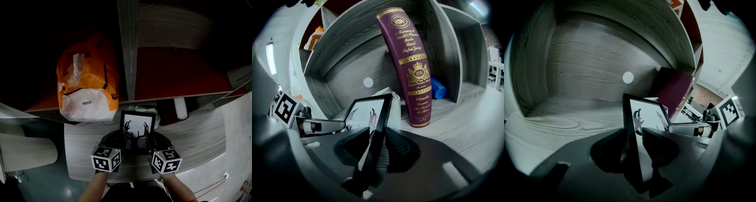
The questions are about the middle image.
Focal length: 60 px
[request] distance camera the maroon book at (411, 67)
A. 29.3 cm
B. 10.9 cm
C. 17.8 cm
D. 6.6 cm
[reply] D. 6.6 cm
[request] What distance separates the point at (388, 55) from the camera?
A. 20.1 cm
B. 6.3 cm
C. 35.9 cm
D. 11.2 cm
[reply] A. 20.1 cm
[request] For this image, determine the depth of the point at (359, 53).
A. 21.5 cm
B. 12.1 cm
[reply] A. 21.5 cm
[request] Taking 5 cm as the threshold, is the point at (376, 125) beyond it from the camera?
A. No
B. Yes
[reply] B. Yes
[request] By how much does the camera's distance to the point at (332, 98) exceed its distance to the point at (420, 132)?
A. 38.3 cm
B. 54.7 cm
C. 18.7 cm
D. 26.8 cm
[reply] D. 26.8 cm
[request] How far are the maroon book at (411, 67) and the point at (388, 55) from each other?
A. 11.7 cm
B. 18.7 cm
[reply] B. 18.7 cm
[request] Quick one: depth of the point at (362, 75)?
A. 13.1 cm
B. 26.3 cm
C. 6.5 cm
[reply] B. 26.3 cm
